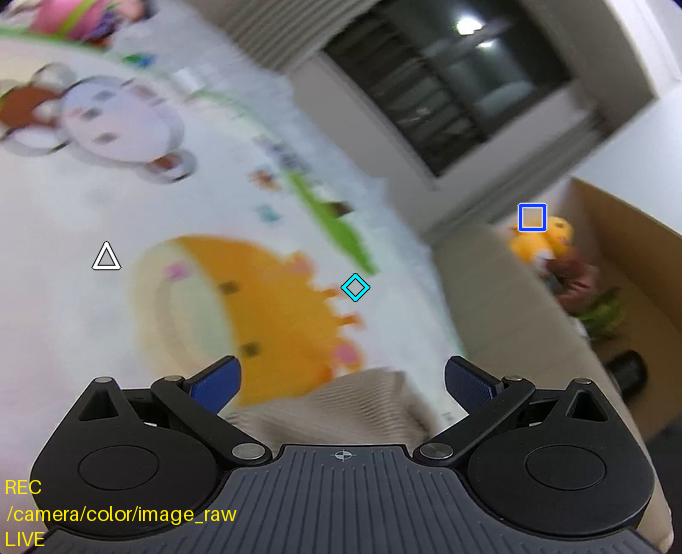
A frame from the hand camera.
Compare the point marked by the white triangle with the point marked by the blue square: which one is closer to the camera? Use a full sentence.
Of the point marked by the white triangle and the point marked by the blue square, the one in front from the camera's view is the point marked by the white triangle.

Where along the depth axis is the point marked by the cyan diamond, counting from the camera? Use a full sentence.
The picture puts the point marked by the cyan diamond at a depth of 0.487 metres.

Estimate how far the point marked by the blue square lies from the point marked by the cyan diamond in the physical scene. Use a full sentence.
The point marked by the cyan diamond and the point marked by the blue square sit about 1.262 metres from each other.

